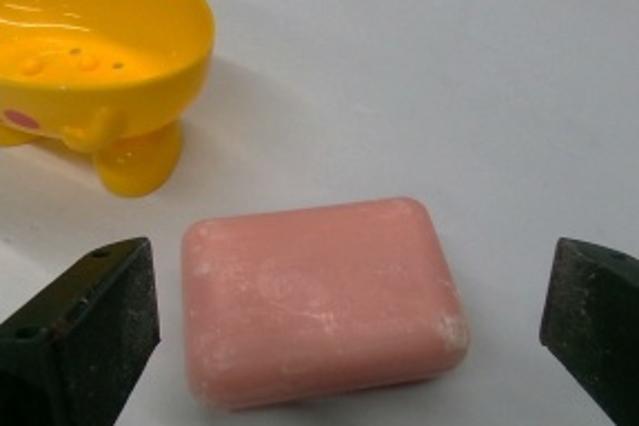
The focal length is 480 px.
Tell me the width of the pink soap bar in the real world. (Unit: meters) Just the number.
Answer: 0.074
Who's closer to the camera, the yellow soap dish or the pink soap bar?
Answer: pink soap bar
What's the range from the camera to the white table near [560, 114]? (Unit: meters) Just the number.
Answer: 0.212
